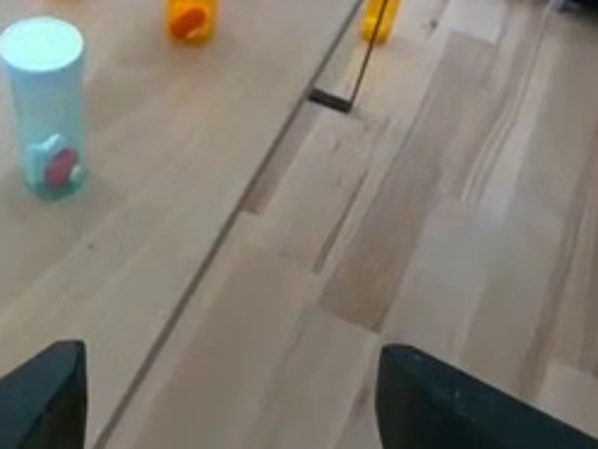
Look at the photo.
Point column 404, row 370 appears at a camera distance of 3.9 inches.
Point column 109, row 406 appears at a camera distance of 9.1 inches.
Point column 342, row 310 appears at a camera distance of 17.5 inches.
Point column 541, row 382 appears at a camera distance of 17.2 inches.
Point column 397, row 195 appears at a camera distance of 20.0 inches.
